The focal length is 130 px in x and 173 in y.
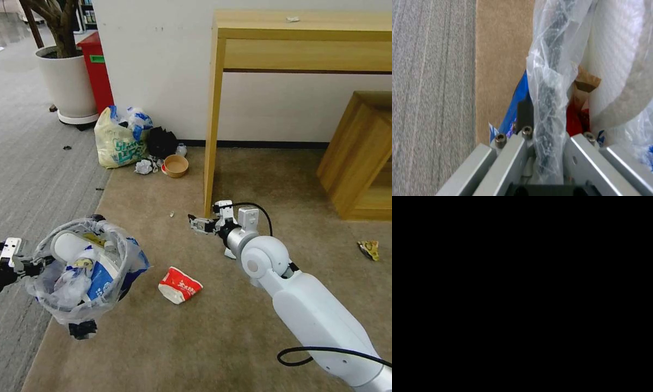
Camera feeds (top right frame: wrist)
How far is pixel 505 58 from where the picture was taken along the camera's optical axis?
0.495m

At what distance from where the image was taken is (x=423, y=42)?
469mm

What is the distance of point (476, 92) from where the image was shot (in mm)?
439

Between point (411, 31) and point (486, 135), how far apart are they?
1.315ft

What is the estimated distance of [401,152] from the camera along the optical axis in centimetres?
36.0

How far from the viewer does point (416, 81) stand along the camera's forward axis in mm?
424

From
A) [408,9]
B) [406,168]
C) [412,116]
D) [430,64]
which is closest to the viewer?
[406,168]

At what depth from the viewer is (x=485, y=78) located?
1.504 feet

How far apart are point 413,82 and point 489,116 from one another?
0.259 m

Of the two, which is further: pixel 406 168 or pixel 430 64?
pixel 430 64

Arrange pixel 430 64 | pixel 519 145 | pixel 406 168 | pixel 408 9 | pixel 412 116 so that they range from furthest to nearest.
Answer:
pixel 408 9 > pixel 430 64 > pixel 412 116 > pixel 406 168 > pixel 519 145

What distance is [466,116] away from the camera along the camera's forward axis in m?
0.415

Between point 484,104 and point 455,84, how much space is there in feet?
0.364

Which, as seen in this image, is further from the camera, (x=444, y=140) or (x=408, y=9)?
(x=408, y=9)

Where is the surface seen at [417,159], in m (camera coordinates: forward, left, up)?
(0.362, 0.288, -0.126)

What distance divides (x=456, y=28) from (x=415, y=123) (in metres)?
0.289

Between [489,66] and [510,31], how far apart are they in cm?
15.1

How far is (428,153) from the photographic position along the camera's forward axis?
37.0 centimetres

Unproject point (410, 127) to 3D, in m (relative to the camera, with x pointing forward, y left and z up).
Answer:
(0.381, 0.324, -0.064)

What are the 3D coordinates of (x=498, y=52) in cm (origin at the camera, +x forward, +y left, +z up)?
(49.8, 8.9, 12.9)

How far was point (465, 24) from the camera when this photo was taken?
1.702 ft

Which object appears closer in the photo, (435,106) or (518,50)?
(435,106)

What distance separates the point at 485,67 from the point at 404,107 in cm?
26.1
